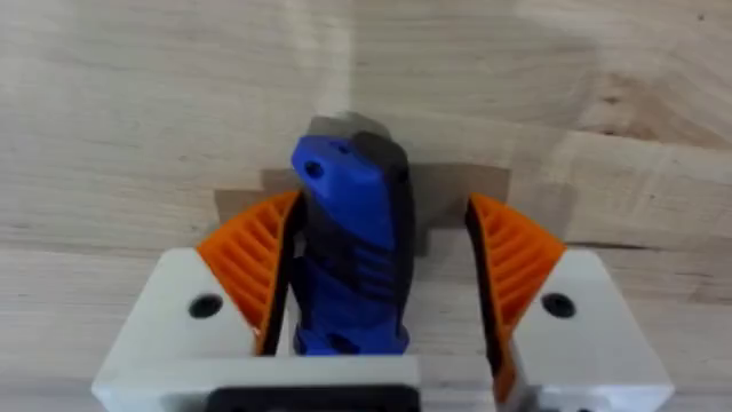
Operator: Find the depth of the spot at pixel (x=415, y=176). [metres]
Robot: 0.194 metres.
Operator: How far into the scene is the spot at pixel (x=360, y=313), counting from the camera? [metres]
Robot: Its depth is about 0.205 metres.
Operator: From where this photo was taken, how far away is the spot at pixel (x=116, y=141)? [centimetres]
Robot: It's about 17.4 centimetres away.
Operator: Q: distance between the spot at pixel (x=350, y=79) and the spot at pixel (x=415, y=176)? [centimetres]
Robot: The distance is about 5.4 centimetres.
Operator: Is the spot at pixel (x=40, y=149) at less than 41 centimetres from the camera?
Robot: yes
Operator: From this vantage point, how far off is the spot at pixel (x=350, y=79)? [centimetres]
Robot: The spot at pixel (x=350, y=79) sits about 16.9 centimetres away.
